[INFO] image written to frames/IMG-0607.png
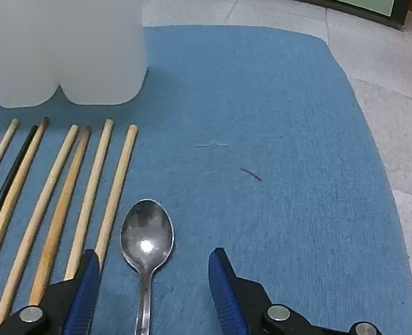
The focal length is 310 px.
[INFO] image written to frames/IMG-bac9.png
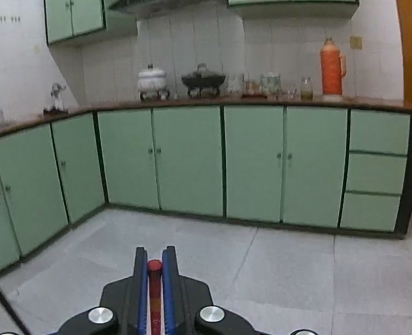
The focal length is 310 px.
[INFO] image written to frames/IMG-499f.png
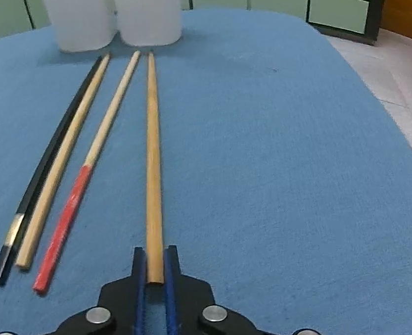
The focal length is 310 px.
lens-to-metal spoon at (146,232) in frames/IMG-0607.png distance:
0.15 metres
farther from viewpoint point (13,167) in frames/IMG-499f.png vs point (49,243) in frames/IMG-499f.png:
Point (13,167) in frames/IMG-499f.png
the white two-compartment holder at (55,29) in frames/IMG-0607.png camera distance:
0.16 metres
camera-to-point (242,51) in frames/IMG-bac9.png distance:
2.11 metres
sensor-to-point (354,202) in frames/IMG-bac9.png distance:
1.61 metres
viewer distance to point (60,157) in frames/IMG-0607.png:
0.19 metres
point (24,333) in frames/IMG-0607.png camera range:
0.06 metres
